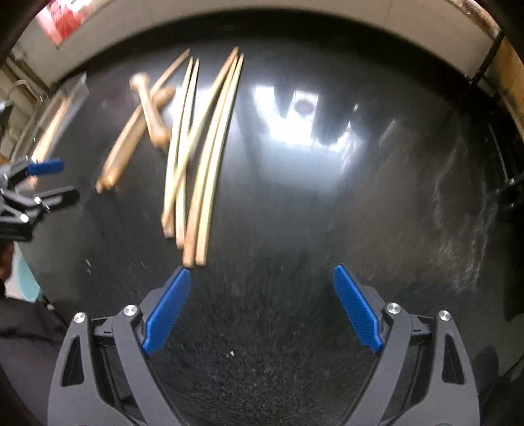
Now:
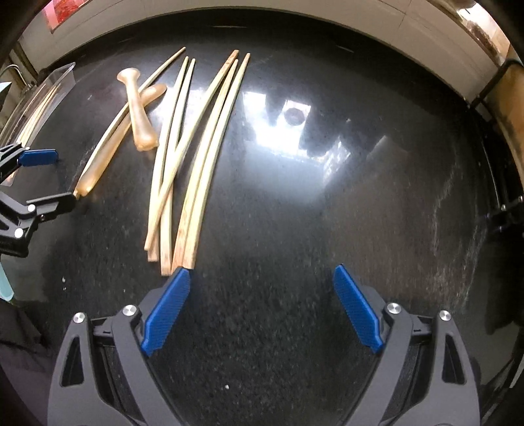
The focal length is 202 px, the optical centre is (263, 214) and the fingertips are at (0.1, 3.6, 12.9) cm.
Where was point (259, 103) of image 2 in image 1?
[268, 97]
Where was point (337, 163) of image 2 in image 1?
[348, 150]
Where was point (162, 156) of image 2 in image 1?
[174, 148]
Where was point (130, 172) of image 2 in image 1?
[148, 165]
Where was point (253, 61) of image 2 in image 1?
[257, 58]
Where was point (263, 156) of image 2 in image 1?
[276, 147]
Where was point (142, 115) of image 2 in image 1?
[155, 114]
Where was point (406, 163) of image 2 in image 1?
[414, 145]
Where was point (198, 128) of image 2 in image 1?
[205, 122]
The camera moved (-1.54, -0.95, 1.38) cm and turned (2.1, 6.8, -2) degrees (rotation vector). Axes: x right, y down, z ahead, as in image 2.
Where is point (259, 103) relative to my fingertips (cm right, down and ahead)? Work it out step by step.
Same point in image 1: (268, 97)
Lens distortion: too large to triangulate
Depth by eye ≈ 16.1 cm
Right of the camera ≈ -0.4 cm
Down from the camera ≈ -10.0 cm
Offset = (right, down, depth) - fingertips = (-0.4, -10.0, 16.1) - (0.1, 3.6, 12.9) = (-0.5, -13.6, 3.2) cm
Between the fingers? no
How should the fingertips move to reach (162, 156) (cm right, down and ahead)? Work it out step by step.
Same point in image 1: (174, 148)
Lens distortion: too large to triangulate
Depth by eye ≈ 13.4 cm
Right of the camera ≈ -7.6 cm
Down from the camera ≈ -4.4 cm
Offset = (right, down, depth) - fingertips = (-7.6, -4.4, 13.4) - (0.1, 3.6, 12.9) = (-7.7, -8.0, 0.5) cm
Between the fingers? no
